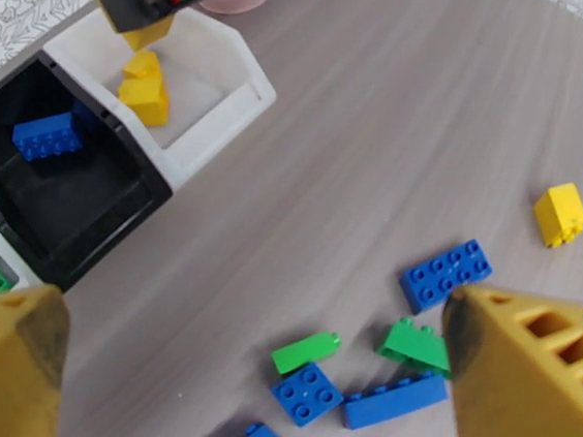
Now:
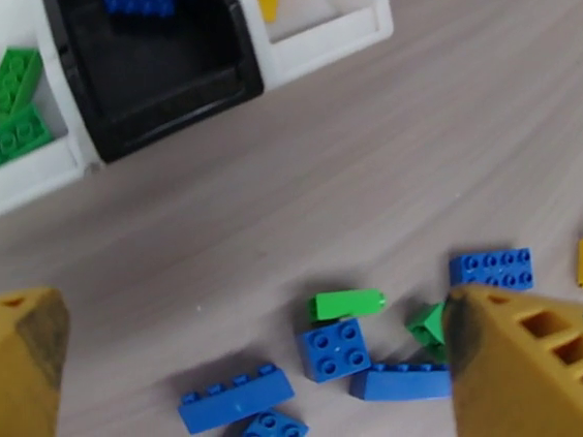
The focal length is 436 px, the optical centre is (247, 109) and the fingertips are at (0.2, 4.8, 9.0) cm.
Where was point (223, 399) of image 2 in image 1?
out of view
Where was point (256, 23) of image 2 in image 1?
[143, 136]
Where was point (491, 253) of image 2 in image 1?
[436, 258]
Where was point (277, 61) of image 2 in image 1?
[174, 162]
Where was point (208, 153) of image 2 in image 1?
[144, 260]
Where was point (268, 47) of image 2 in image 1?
[161, 153]
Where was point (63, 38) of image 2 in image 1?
out of view
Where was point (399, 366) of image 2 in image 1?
[376, 389]
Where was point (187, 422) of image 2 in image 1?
out of view
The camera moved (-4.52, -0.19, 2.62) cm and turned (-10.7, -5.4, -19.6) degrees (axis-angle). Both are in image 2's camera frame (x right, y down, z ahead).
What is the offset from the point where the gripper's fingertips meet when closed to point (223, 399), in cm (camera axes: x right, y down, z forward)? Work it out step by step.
Match in image 1: out of view, so can't triangulate
Depth ≈ 19.6 cm
Right of the camera ≈ -1.3 cm
Down from the camera ≈ 15.9 cm
Offset = (right, down, depth) - fingertips = (-1.3, 15.9, 19.6) - (0.2, 4.8, 9.0) = (-1.5, 11.1, 10.6) cm
Between the fingers? no
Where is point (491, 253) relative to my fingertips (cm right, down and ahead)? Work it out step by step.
Match in image 1: (436, 258)
Lens distortion: too large to triangulate
Depth ≈ 25.0 cm
Right of the camera ≈ 16.9 cm
Down from the camera ≈ 10.0 cm
Offset = (right, down, depth) - fingertips = (16.9, 10.0, 25.0) - (0.2, 4.8, 9.0) = (16.7, 5.2, 16.0) cm
Between the fingers? no
